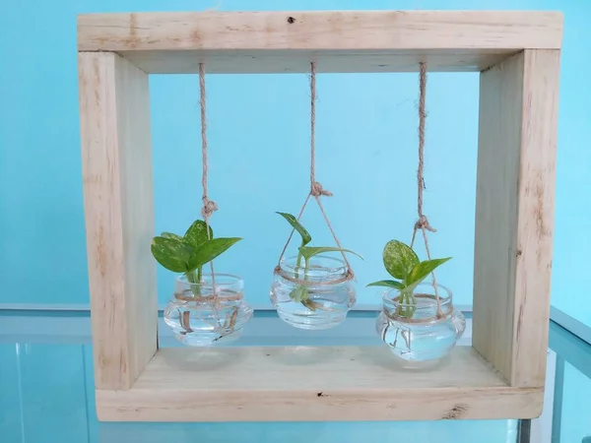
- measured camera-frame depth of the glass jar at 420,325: 19in
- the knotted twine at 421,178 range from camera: 19in
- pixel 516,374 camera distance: 18in
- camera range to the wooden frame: 20in
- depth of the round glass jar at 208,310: 19in
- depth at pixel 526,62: 18in
